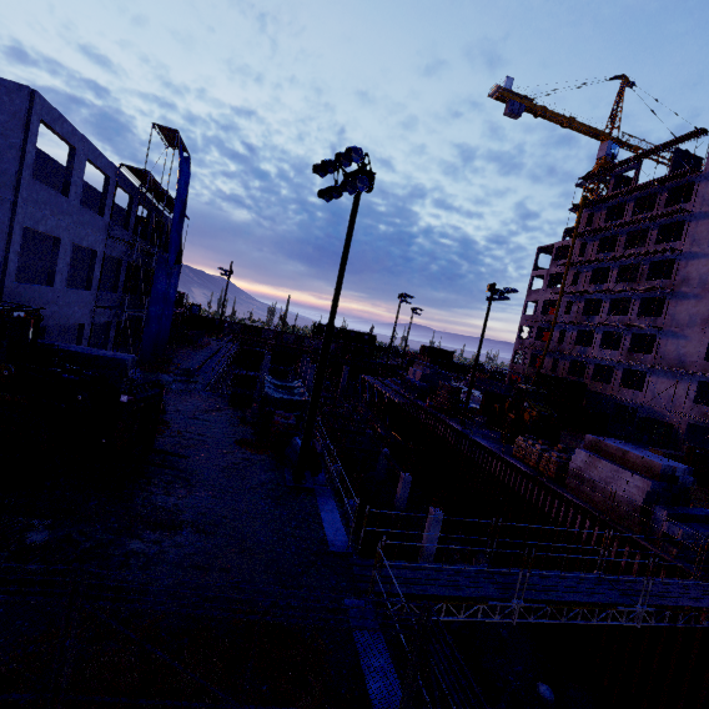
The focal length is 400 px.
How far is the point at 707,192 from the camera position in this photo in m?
38.9

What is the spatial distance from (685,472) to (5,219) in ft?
92.2

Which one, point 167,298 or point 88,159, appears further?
point 167,298

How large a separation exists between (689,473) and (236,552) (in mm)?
18552

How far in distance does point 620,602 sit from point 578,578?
109cm

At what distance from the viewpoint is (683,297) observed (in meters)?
39.3

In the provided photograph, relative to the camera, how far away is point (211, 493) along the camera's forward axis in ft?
40.5

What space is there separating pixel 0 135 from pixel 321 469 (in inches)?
654

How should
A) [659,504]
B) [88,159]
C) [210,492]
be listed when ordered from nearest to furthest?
[210,492] → [659,504] → [88,159]

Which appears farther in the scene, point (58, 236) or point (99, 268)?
point (99, 268)

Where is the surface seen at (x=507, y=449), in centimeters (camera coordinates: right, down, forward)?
(1016, 637, 2652)

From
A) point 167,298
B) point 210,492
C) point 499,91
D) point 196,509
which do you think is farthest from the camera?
point 499,91

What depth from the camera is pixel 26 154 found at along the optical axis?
1452 cm

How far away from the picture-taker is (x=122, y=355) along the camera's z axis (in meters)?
17.1

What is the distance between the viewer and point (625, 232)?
155ft

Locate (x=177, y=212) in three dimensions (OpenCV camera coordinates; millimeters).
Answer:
(-12566, -10056, 28456)

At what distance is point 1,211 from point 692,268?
171 ft

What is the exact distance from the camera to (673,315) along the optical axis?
131 ft

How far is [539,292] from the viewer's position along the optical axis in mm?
60459

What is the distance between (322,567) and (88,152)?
20.7 m

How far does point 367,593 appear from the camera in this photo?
8.80 meters

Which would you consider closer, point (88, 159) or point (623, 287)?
point (88, 159)

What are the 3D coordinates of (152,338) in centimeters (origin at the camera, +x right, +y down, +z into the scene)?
(-1489, -114, 2966)
